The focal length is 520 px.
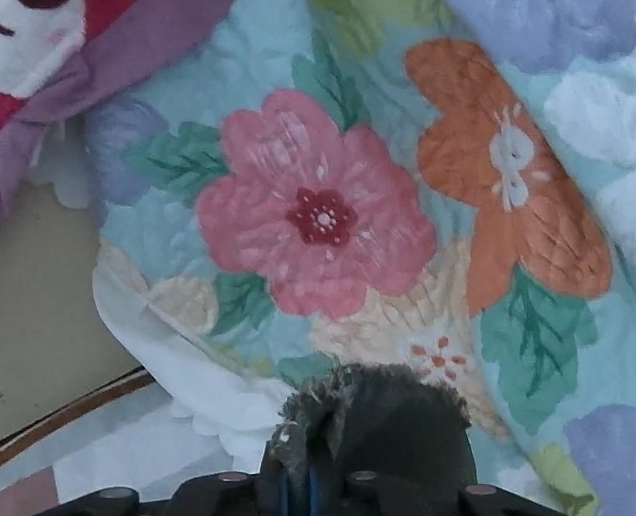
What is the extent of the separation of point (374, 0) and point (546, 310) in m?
0.196

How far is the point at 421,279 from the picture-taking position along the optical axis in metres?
0.333

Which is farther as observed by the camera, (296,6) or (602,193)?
(296,6)

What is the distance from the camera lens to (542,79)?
211 millimetres

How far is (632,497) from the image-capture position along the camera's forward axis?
6.97 inches

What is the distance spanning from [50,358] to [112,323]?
67mm

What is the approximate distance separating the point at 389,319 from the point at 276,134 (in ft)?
0.439

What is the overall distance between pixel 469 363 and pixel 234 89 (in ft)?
0.683

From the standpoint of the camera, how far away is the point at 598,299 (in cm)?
23.6

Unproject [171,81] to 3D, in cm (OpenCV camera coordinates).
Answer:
(-8.0, -10.1, 28.2)

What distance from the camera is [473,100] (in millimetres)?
288

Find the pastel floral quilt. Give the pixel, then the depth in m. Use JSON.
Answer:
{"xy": [616, 161], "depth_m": 0.201}

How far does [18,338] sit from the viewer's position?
1.094 ft

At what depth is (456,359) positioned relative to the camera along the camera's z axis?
0.314m

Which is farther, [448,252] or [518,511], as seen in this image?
[448,252]

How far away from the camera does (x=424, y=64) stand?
0.961 ft

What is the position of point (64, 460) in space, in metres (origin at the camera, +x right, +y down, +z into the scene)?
(-0.172, 0.133, 0.316)
